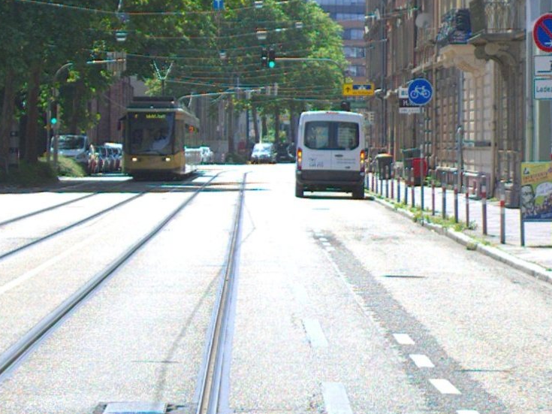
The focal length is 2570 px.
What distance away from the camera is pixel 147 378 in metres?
17.1

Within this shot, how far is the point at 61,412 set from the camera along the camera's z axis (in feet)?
48.7

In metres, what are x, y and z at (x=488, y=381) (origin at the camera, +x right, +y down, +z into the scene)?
(1.42, 1.16, 17.25)

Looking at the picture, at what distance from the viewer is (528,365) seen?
18513mm

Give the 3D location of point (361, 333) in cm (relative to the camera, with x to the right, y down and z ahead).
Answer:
(70, 102, 2103)

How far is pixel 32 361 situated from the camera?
60.1 ft

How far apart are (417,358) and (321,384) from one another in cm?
234

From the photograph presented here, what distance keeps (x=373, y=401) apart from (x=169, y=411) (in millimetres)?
1416

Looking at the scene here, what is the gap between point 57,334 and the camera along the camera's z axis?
2066cm

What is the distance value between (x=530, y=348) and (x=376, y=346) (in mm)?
1252

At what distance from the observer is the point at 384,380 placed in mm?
17080

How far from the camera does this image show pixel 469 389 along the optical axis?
16.6 meters

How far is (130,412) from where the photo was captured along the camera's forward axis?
14.7 m

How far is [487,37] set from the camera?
73493 mm

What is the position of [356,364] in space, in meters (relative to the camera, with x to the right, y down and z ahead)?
(0.57, 1.11, 18.34)

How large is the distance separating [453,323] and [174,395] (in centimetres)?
704
